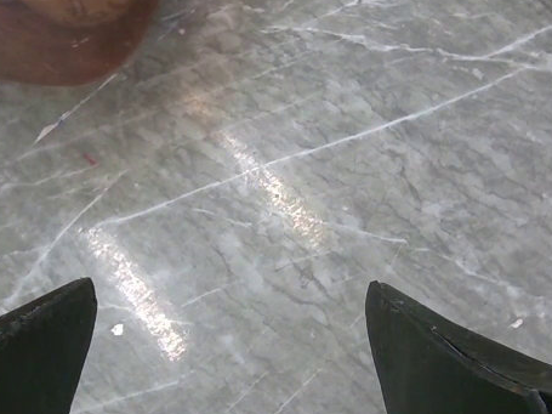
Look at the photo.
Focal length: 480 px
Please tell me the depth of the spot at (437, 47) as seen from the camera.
Approximately 36.4cm.
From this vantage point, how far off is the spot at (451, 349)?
Approximately 9.2cm.
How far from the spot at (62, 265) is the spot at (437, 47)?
Approximately 32.3cm.
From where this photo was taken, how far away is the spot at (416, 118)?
Approximately 35.0cm.
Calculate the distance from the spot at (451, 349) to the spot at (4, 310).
Approximately 35.4cm.
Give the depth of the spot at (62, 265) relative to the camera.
Approximately 35.0cm.
